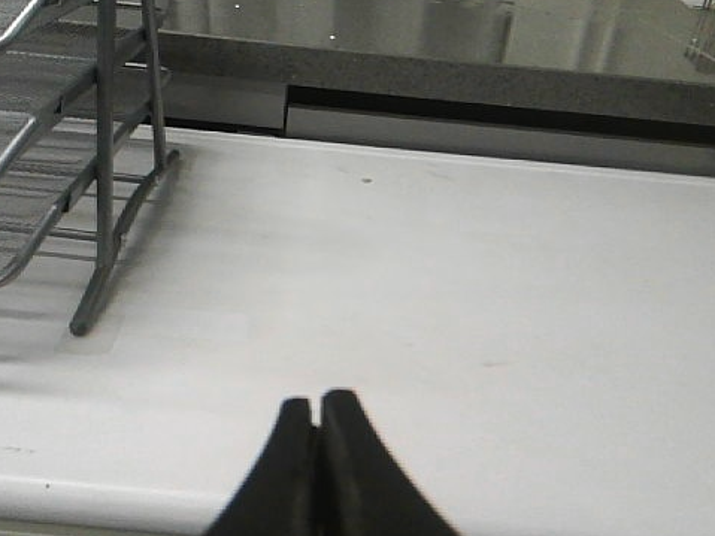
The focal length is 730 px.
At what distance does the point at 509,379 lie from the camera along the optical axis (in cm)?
44.1

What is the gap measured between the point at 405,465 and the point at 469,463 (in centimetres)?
3.3

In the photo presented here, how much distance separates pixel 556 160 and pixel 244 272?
0.400m

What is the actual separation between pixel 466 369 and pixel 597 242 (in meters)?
0.233

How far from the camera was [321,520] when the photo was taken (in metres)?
0.087

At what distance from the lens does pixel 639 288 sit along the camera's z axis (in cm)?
55.8

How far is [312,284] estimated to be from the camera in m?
0.509

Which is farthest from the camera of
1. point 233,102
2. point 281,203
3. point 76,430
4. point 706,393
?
point 233,102

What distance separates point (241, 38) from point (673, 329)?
18.01 inches

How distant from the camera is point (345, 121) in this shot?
29.41 inches

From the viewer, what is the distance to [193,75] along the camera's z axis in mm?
716

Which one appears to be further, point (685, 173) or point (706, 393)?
point (685, 173)

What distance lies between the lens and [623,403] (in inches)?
17.07

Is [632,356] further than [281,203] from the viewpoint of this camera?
No

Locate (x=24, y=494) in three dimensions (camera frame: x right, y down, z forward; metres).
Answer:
(-0.152, 0.103, 0.331)

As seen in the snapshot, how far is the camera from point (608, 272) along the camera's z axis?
1.881 ft

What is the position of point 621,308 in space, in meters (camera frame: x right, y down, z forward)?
(0.184, 0.028, 0.530)

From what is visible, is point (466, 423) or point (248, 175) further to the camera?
point (248, 175)

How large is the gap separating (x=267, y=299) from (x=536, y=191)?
32.4 cm

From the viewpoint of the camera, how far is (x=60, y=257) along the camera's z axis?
1.640ft

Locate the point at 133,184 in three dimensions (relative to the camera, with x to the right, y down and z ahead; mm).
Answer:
(-180, -67, 582)

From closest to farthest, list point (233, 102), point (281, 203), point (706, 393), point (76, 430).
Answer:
point (76, 430) → point (706, 393) → point (281, 203) → point (233, 102)

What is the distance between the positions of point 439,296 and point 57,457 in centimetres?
27.0
